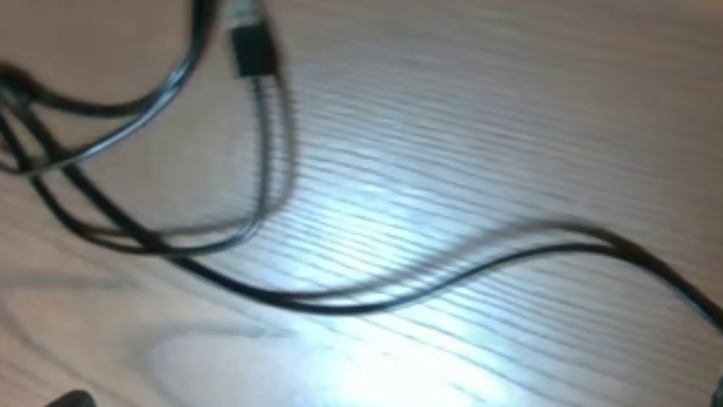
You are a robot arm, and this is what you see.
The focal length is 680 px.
[INFO] lens-to-point at 267,114 distance: 30.3 cm
[INFO] camera depth of the point at 604,338: 28.4 cm
[INFO] the point at 604,338 / the point at 485,244 distance: 6.4 cm
